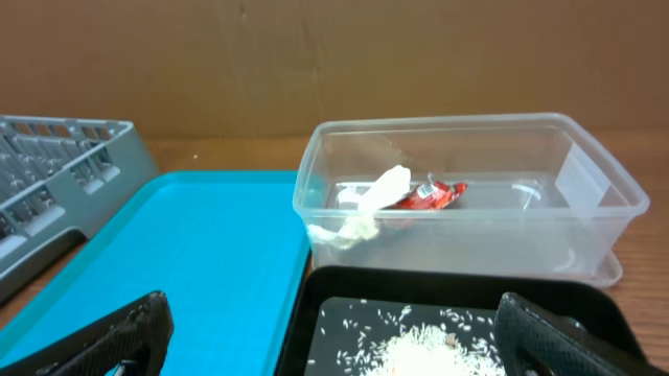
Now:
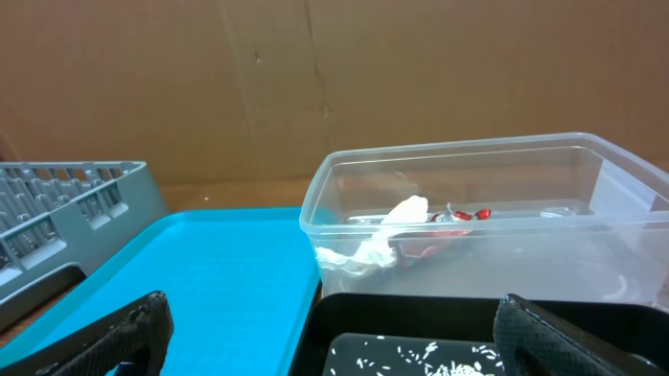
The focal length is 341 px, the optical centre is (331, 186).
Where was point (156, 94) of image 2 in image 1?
[135, 46]
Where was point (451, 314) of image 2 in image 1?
[424, 285]
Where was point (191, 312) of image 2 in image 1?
[194, 276]
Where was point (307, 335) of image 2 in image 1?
[301, 304]
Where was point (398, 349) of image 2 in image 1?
[378, 311]
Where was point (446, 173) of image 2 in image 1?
[430, 146]
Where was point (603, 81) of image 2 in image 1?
[588, 53]
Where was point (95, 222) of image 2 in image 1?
[89, 187]
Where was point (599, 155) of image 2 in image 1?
[570, 137]
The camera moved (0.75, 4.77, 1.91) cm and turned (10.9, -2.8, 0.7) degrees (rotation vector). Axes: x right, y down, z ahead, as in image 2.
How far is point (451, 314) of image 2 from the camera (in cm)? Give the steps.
In image 1: (424, 285)
Lens distortion: small
Corrected for the turn = (424, 285) rotated by (-10.9, 2.8, -0.7) degrees = (452, 361)
Parallax in y = 361 - 314 = 47 px
Pixels from centre = 361 - 186 = 175 px
Depth = (focal length * move down - pixels from centre * move ahead) / parallax = (341 * 4.77 - 175 * 1.91) / 47 = (1626.57 - 334.25) / 47 = 1292.32 / 47 = 27.5 cm
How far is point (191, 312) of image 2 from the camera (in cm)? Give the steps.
In image 1: (194, 276)
Lens distortion: small
Corrected for the turn = (194, 276) rotated by (-10.9, 2.8, -0.7) degrees = (206, 349)
Parallax in y = 349 - 312 = 37 px
Pixels from centre = 349 - 186 = 163 px
Depth = (focal length * move down - pixels from centre * move ahead) / parallax = (341 * 4.77 - 163 * 1.91) / 37 = (1626.57 - 311.33) / 37 = 1315.24 / 37 = 35.5 cm
